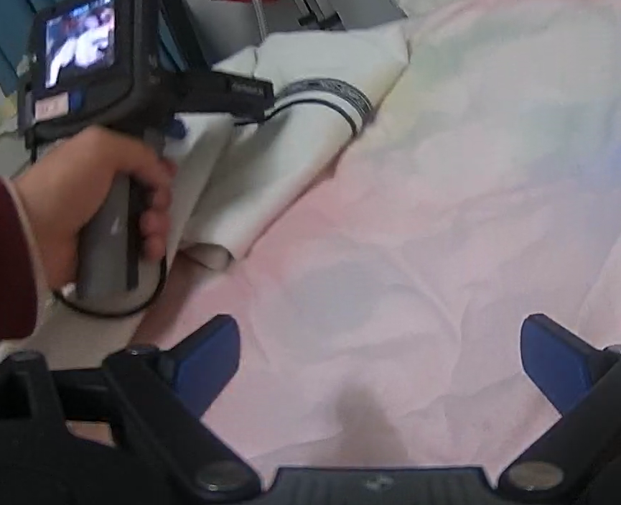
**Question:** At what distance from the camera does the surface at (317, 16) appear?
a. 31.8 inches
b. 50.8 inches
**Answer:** b

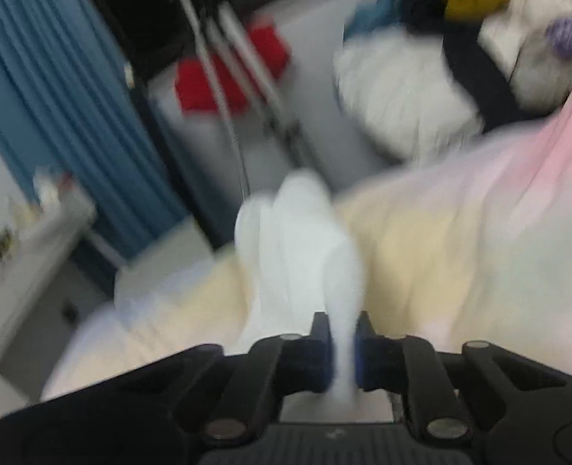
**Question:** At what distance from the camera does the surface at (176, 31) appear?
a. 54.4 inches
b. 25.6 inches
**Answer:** a

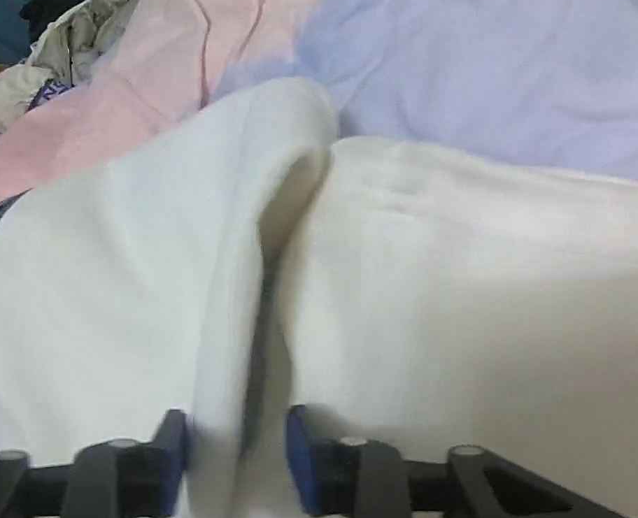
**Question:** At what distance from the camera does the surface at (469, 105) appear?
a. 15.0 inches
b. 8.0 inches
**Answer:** b

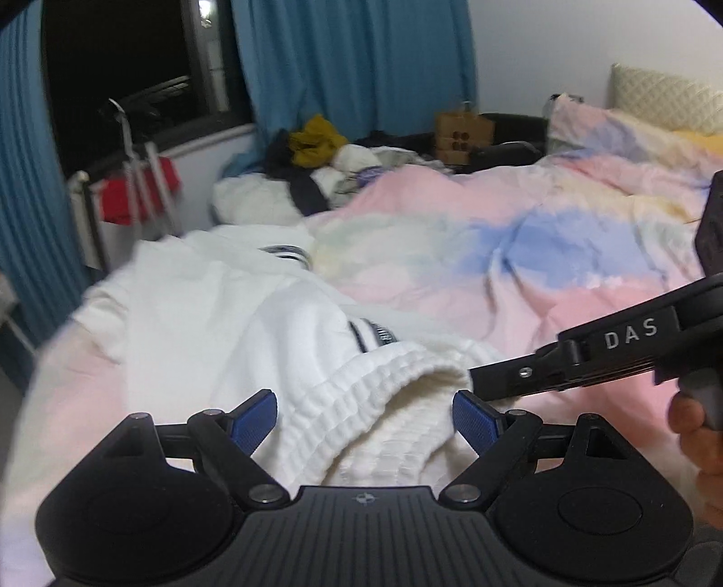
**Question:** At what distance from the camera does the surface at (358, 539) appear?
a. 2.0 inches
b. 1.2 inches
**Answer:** a

